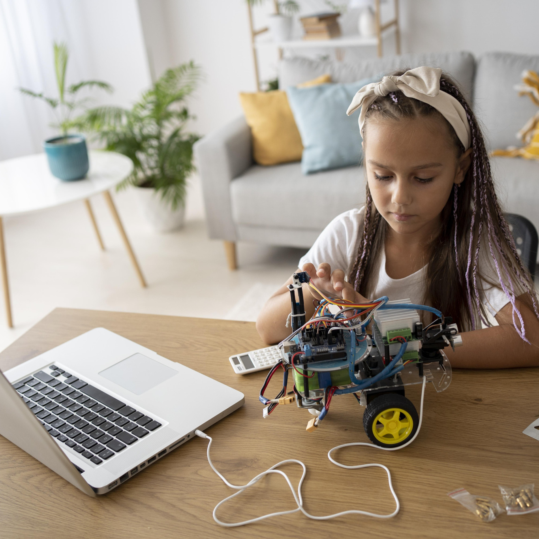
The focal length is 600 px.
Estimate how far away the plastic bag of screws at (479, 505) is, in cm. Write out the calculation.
Endpoints: (455, 489), (495, 518)
True size ≈ 5.4 cm
Apparent size = √((495 − 455)² + (518 − 489)²) = 49 px
Distance = focal length × true size ÷ apparent size = 600 × 5.4 ÷ 49 = 66.1 cm
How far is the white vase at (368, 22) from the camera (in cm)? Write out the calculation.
Endpoints: (366, 7), (368, 37)
True size ≈ 16.4 cm
Apparent size = √((368 − 366)² + (37 − 7)²) = 30 px
Distance = focal length × true size ÷ apparent size = 600 × 16.4 ÷ 30 = 328.0 cm
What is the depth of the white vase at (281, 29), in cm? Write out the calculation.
Endpoints: (279, 14), (279, 41)
True size ≈ 15.8 cm
Apparent size = 41 − 14 = 27 px
Distance = focal length × true size ÷ apparent size = 600 × 15.8 ÷ 27 = 351.1 cm
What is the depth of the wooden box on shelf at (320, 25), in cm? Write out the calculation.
Endpoints: (302, 26), (339, 26)
True size ≈ 20.8 cm
Apparent size = 339 − 302 = 37 px
Distance = focal length × true size ÷ apparent size = 600 × 20.8 ÷ 37 = 337.3 cm
